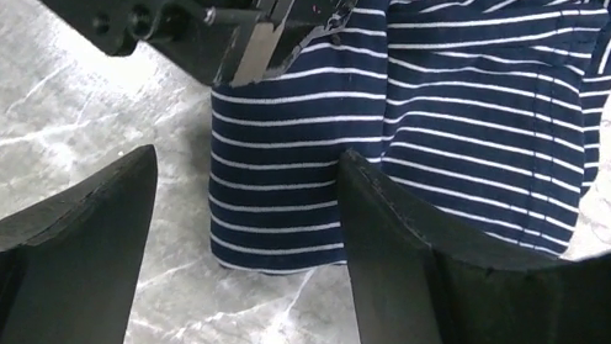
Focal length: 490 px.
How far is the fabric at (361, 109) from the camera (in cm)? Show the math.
Physical size: about 13.4 cm
Opposite edges: (213, 119), (609, 93)
Apparent size = sqrt((609 - 213)^2 + (119 - 93)^2) = 397 px
Distance from the camera = focal length * physical size / apparent size = 490 * 13.4 / 397 = 16.5 cm
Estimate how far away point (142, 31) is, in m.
0.059
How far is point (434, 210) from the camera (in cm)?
9.6
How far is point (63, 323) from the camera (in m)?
0.085
